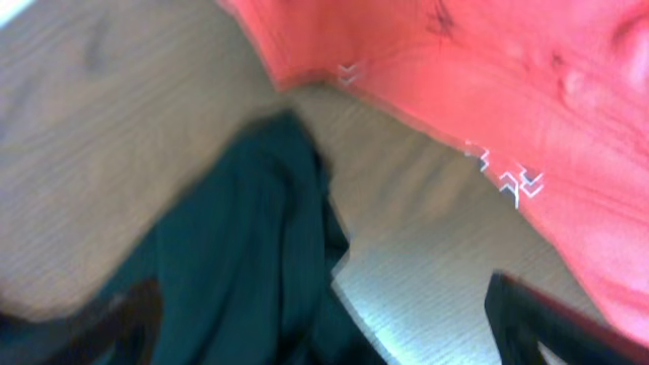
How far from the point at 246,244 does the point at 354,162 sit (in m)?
0.105

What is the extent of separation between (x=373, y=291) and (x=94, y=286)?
0.235 m

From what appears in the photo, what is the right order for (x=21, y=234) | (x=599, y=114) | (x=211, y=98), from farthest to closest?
(x=21, y=234) > (x=211, y=98) > (x=599, y=114)

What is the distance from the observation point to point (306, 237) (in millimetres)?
249

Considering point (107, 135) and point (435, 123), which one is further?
point (107, 135)

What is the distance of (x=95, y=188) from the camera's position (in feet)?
0.914

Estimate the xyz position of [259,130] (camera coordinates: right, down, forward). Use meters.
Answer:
(-0.048, -0.039, 0.256)

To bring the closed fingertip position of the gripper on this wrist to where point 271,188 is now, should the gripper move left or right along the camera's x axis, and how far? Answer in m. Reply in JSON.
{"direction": "left", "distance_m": 0.038}

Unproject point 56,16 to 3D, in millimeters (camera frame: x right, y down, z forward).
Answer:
(-231, -143, 284)

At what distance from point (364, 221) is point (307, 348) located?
106 millimetres

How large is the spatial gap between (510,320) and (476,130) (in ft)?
0.539

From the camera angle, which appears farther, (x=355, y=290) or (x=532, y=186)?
(x=355, y=290)

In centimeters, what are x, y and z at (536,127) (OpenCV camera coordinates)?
(13.9, -3.5, 21.0)

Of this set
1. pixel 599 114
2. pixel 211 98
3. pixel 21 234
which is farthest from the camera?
pixel 21 234

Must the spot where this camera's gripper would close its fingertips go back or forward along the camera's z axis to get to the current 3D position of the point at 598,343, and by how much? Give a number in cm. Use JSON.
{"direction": "back", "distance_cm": 3.4}

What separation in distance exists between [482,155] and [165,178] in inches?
9.52

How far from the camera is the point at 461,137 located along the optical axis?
0.223m

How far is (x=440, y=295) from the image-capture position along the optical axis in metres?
0.232

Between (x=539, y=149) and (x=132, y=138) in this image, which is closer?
(x=539, y=149)

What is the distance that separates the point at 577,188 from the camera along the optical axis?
8.17 inches

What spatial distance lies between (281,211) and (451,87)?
0.150 m

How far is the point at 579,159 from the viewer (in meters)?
0.207

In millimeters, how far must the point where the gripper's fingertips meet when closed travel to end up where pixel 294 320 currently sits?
171

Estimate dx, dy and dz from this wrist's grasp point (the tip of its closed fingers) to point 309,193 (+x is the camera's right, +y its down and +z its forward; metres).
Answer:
(-0.009, -0.026, 0.154)

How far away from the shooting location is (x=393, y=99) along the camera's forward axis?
235mm

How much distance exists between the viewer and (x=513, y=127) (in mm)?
213

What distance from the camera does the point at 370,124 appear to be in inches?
9.52
